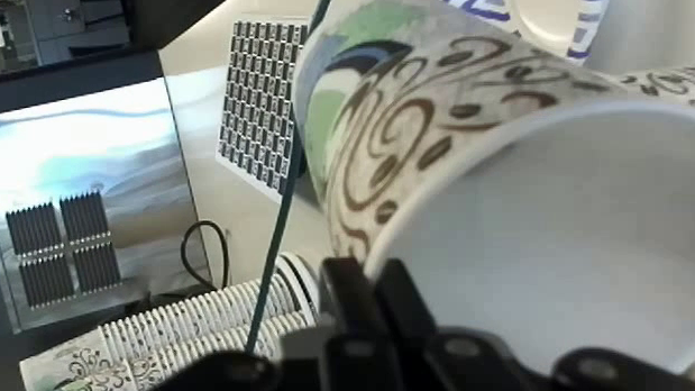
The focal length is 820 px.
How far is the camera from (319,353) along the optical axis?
0.428 ft

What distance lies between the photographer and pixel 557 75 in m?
0.173

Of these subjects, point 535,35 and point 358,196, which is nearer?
point 358,196

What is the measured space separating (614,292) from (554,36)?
0.329m

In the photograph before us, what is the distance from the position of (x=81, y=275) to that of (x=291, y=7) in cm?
116.6

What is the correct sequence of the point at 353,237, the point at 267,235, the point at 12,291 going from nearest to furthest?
1. the point at 353,237
2. the point at 267,235
3. the point at 12,291

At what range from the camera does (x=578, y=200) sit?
0.684 ft

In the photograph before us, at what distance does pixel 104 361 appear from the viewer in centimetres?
107.5

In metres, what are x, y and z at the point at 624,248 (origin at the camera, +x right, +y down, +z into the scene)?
(0.065, 0.013, 0.209)

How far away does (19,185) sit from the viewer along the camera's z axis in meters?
1.786

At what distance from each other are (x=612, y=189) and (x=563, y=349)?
4.1cm

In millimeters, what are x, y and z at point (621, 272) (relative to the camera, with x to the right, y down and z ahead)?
(64, 19, 210)

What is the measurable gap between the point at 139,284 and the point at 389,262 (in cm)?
185.5

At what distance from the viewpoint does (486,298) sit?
0.703 ft

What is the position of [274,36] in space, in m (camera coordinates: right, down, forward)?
(-0.089, -0.191, 0.991)

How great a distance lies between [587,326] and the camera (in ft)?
0.691

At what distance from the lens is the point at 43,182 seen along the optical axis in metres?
1.803

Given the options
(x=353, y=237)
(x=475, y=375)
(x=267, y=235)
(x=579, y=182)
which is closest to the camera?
(x=475, y=375)

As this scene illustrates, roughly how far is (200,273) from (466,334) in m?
1.814

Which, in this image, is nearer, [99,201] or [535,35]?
[535,35]

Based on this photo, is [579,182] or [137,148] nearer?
[579,182]

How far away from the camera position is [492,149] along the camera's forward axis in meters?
0.157
